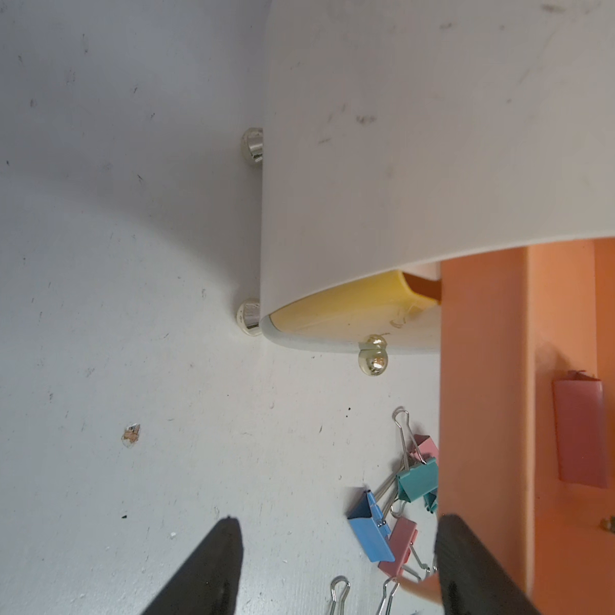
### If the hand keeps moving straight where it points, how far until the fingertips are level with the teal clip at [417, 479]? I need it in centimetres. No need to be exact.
19

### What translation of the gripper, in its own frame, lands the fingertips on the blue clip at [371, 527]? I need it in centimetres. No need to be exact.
right 4; down 19; forward 13

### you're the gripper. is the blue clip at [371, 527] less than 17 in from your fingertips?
Yes.

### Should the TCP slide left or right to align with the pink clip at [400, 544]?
right

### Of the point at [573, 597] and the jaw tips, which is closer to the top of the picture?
The jaw tips.

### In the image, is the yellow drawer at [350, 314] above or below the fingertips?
Above.

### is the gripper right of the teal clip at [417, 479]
No.

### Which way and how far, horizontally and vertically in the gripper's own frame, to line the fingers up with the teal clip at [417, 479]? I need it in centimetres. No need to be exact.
right 10; down 20

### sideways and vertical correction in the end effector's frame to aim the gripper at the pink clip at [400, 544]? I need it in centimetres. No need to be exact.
right 8; down 24

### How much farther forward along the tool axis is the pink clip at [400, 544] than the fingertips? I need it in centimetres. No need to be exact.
15

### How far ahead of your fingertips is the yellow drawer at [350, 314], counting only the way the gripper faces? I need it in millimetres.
63

